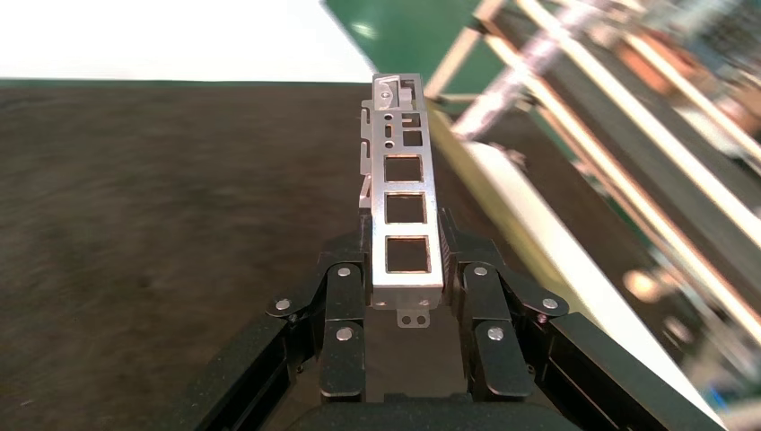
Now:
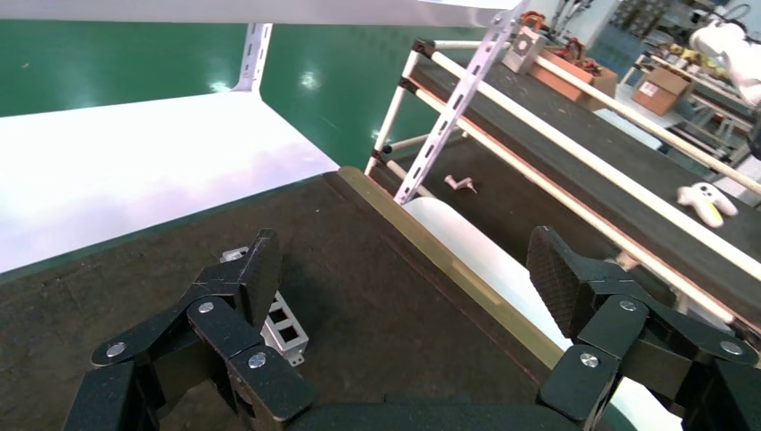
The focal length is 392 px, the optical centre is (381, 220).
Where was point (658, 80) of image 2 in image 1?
[747, 100]
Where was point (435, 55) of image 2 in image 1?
[526, 1]
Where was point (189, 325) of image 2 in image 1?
on the gripper
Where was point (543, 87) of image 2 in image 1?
[627, 70]
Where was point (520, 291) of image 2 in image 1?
[577, 278]
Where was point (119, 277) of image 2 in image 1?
[100, 126]
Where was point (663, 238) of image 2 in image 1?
[741, 261]
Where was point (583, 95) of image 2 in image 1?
[671, 89]
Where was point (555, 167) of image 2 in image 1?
[632, 155]
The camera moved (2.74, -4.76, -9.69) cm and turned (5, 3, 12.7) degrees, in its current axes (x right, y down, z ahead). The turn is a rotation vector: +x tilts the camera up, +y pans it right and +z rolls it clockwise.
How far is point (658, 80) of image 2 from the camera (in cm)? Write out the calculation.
In image 1: (747, 100)
Lens distortion: small
With the camera's turn undone = (747, 100) rotated by (-5, -3, -12.7) degrees = (672, 71)
Shift in x = 672 - 658 = 14 px
Pixels from centre = 672 - 381 = 291 px
Depth = (focal length · move right - pixels from centre · move ahead) / shift = (392 · 2.74 - 291 · (-9.69)) / 14 = (1074.08 - (-2819.79)) / 14 = 3893.87 / 14 = 278.1 cm
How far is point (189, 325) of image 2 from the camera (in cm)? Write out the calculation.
In image 1: it moves with the camera, so can't triangulate
Depth by eye ≈ 10.6 cm
